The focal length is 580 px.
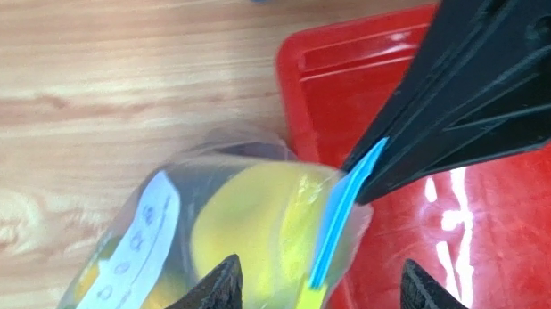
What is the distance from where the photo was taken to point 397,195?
433 mm

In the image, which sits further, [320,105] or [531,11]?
[320,105]

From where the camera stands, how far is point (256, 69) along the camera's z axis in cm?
43.4

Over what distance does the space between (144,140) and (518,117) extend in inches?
11.46

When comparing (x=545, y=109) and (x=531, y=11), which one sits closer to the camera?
(x=531, y=11)

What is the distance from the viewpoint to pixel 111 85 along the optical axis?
1.415 feet

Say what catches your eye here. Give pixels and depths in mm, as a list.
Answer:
- zip-top bag (215, 234): 255 mm

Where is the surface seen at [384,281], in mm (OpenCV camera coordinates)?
(84, 98, 433)

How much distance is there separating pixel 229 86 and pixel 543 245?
0.273 meters

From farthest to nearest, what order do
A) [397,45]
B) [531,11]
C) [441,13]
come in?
[397,45]
[441,13]
[531,11]

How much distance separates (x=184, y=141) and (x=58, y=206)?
0.101 m

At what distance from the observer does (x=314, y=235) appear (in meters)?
0.202

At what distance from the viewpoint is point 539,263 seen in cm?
43.7

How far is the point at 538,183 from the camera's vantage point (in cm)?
43.8

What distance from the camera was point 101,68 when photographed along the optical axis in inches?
16.97

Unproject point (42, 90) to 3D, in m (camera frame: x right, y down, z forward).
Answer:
(-0.164, -0.044, 0.429)

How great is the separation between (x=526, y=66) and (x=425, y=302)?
0.287 ft

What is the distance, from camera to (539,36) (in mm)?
162
